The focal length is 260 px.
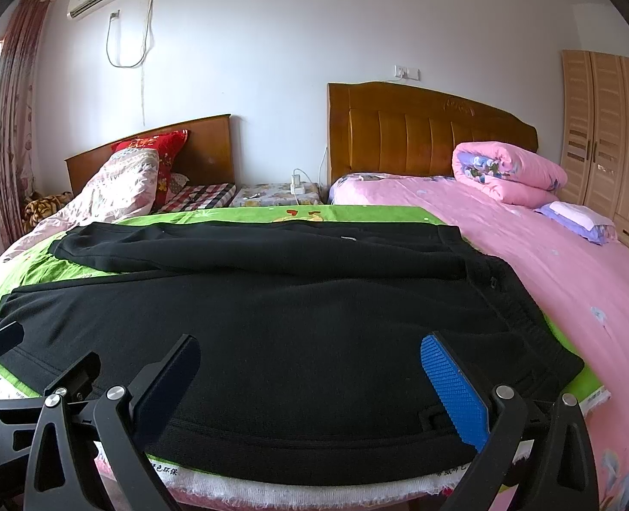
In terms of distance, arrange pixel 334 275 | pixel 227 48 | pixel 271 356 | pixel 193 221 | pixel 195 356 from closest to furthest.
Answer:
pixel 195 356 → pixel 271 356 → pixel 334 275 → pixel 193 221 → pixel 227 48

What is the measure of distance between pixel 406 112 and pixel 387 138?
22.9 centimetres

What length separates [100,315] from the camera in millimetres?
255

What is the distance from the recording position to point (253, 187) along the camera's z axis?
62.55 inches

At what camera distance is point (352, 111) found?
1.375 metres

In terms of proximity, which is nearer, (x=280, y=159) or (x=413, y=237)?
(x=413, y=237)

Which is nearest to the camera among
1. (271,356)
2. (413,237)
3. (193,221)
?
(271,356)

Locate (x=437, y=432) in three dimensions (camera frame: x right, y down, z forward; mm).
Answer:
(89, 126, 144)

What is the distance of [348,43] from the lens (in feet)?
4.101

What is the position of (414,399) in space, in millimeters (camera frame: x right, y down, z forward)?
(79, 112, 175)

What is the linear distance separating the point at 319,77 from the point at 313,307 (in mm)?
1574

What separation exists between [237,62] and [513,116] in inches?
78.34

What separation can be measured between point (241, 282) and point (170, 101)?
167.5cm

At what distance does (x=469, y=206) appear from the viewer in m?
0.953

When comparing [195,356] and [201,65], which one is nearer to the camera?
[195,356]

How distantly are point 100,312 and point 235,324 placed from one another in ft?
0.653

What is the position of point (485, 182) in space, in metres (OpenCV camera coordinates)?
(0.885, -0.382, 1.135)

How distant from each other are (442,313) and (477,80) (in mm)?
2021

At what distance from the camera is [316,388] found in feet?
0.632

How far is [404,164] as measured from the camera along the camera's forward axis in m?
1.466

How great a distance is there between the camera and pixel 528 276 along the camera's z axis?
483 millimetres

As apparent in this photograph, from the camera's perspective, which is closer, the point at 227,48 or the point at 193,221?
the point at 193,221

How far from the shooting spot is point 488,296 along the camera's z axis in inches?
11.02
